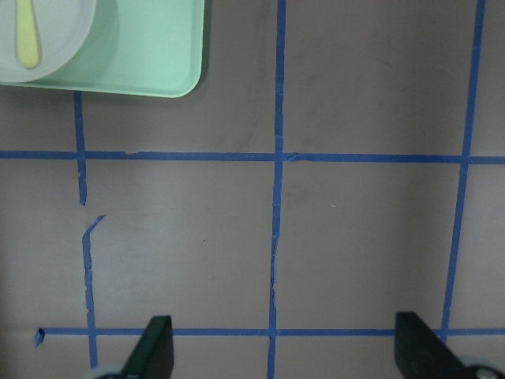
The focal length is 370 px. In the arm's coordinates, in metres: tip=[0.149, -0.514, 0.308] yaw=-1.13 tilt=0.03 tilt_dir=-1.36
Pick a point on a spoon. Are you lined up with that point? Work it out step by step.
Spoon: pixel (28, 55)
Where the gripper would land: (259, 209)
Offset right in the picture ≈ -0.263 m
Offset up in the picture ≈ 0.189 m
Picture right, in the arm's axes = (cos(yaw), sin(yaw)) = (cos(-1.13), sin(-1.13)) = (0.427, -0.904)
Picture up, in the arm's axes = (-sin(yaw), cos(yaw)) = (0.904, 0.427)
Move = offset right × picture right + offset up × picture up = -0.263 × (0.427, -0.904) + 0.189 × (0.904, 0.427) = (0.059, 0.318) m
Target = tip + move = (0.149, -0.514) + (0.059, 0.318) = (0.208, -0.196) m
Distance to move = √(0.059² + 0.318²) = 0.323 m
Lined up (within 0.02 m)? 0.323 ≥ 0.02, so no
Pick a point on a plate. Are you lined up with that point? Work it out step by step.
Plate: pixel (64, 20)
Where the gripper would land: (259, 209)
Offset right in the picture ≈ -0.220 m
Offset up in the picture ≈ 0.229 m
Picture right, in the arm's axes = (cos(yaw), sin(yaw)) = (cos(-1.13), sin(-1.13)) = (0.427, -0.904)
Picture up, in the arm's axes = (-sin(yaw), cos(yaw)) = (0.904, 0.427)
Move = offset right × picture right + offset up × picture up = -0.220 × (0.427, -0.904) + 0.229 × (0.904, 0.427) = (0.113, 0.297) m
Target = tip + move = (0.149, -0.514) + (0.113, 0.297) = (0.262, -0.217) m
Distance to move = √(0.113² + 0.297²) = 0.318 m
Lined up (within 0.02 m)? 0.318 ≥ 0.02, so no
